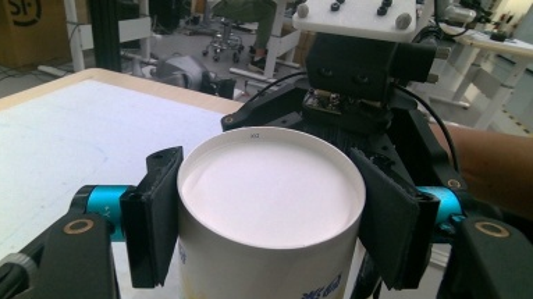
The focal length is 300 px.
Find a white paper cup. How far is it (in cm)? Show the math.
Location: (272, 187)
Edges: (179, 230), (356, 232)
Size in pixels = √((356 − 179)² + (232 − 230)²) = 177 px
Real size ≈ 5.0 cm
Distance = focal length × real size ÷ size in pixels = 300 × 5.0 ÷ 177 = 8.5 cm
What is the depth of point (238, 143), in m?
0.113
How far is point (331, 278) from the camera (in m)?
0.084
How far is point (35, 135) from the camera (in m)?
0.390
